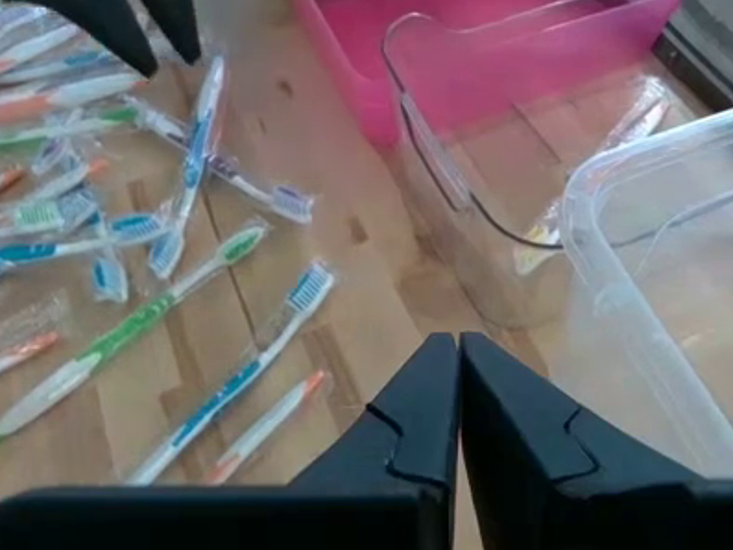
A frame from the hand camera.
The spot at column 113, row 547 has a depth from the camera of 4 cm.
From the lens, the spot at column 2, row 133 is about 44 cm away.
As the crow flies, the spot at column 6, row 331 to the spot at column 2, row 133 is 16 cm.
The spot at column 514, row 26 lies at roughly 45 cm from the camera.
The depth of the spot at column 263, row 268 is 37 cm.
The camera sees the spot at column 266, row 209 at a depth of 40 cm.
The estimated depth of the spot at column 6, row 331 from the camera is 36 cm.
